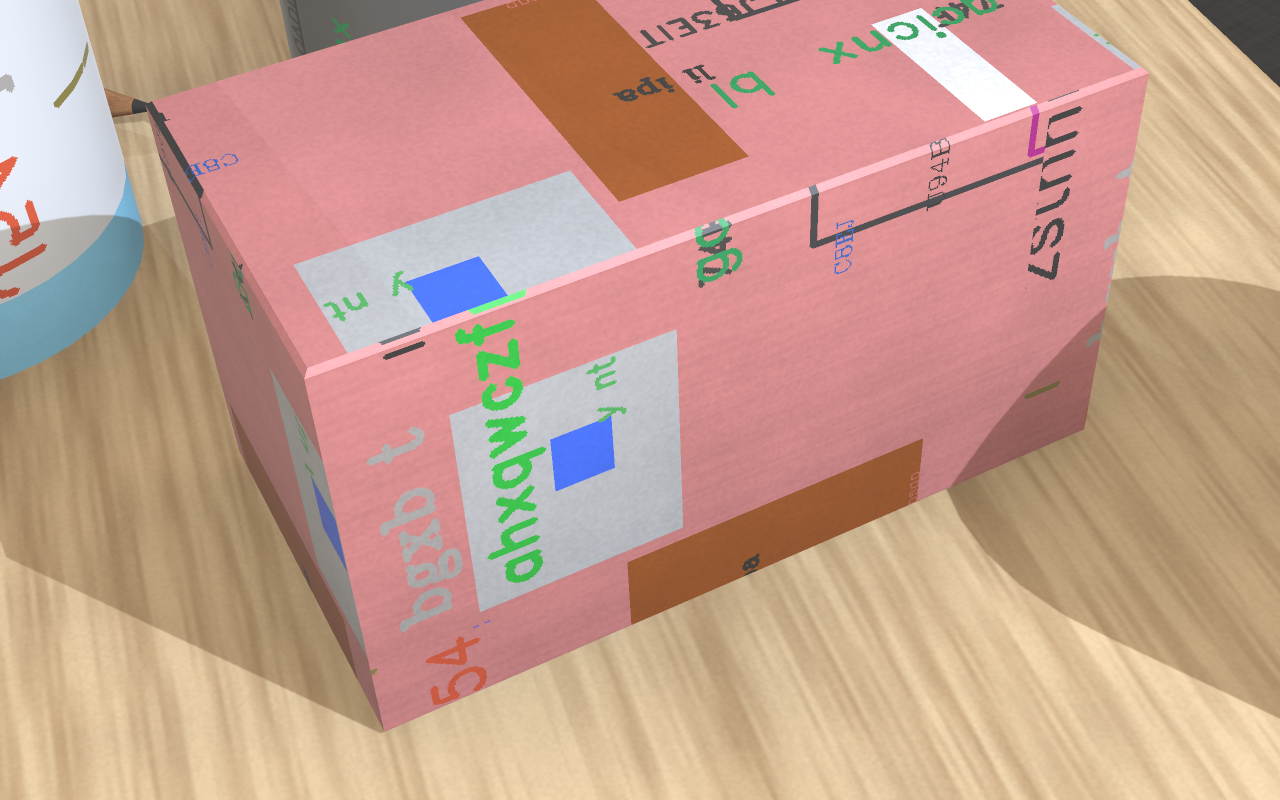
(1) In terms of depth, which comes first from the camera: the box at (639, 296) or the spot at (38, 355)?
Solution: the box at (639, 296)
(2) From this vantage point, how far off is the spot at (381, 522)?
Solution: approximately 230 mm
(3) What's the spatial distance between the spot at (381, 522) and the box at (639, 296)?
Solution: approximately 43 mm
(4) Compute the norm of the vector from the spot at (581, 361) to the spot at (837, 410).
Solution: approximately 48 mm
